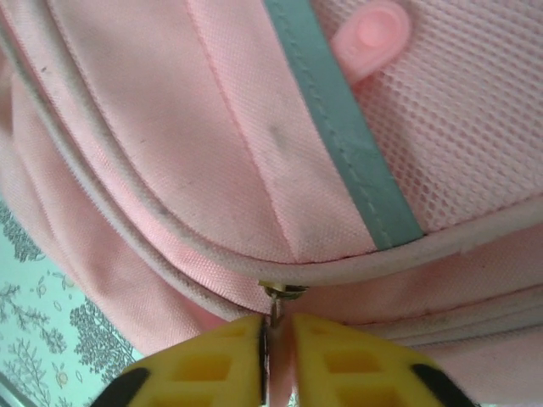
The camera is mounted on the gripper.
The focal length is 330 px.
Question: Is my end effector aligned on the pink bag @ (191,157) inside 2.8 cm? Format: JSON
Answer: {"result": false}

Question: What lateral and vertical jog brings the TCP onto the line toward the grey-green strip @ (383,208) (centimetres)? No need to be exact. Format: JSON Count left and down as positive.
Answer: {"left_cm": -2, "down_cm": -4}

